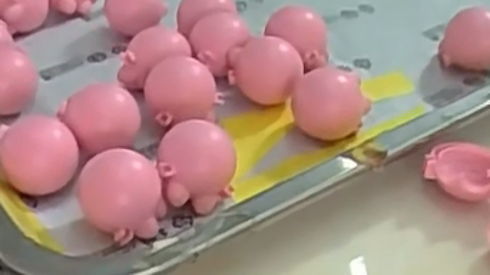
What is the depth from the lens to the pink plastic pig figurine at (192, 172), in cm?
30.5
